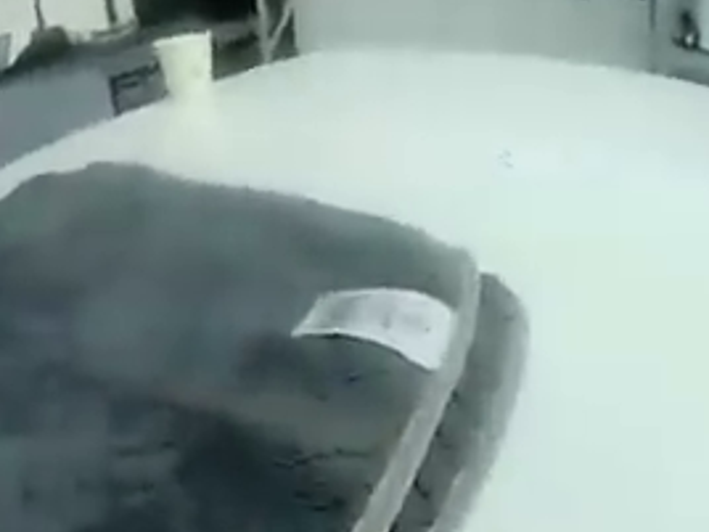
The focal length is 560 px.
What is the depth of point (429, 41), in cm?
229.4
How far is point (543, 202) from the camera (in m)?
0.299
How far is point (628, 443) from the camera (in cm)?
14.8
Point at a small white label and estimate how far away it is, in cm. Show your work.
Location: (376, 321)
Endpoints: (312, 302), (451, 338)
Apparent size = √((451 − 312)² + (338 − 302)²) = 144 px
Physical size ≈ 5.3 cm
Depth = focal length × physical size ÷ apparent size = 560 × 5.3 ÷ 144 = 20.6 cm
